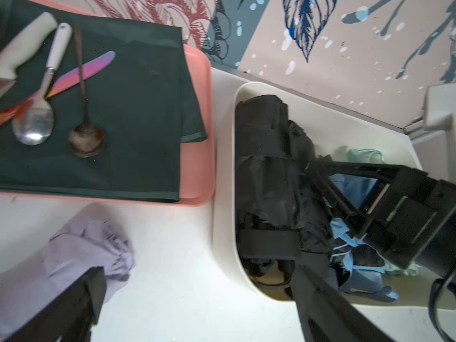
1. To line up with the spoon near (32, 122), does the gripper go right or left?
Left.
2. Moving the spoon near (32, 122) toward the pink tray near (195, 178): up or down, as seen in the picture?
Down.
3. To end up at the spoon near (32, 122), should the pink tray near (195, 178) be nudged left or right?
Left.
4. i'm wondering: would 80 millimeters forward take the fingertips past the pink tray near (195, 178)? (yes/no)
No.
